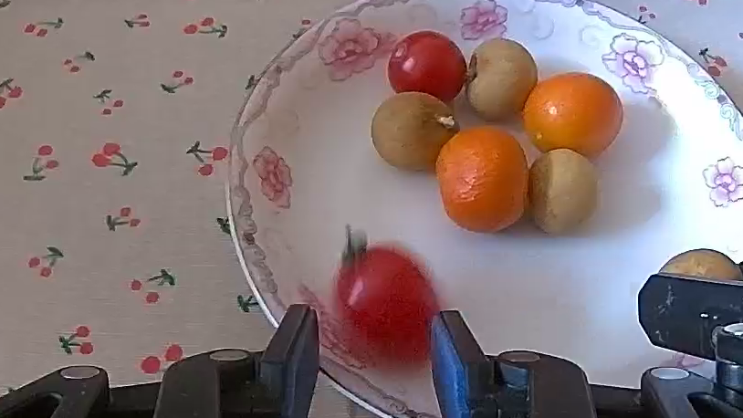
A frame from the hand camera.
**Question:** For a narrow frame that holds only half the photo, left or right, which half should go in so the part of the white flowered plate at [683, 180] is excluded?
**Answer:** left

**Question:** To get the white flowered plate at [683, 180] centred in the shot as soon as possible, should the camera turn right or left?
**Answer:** right

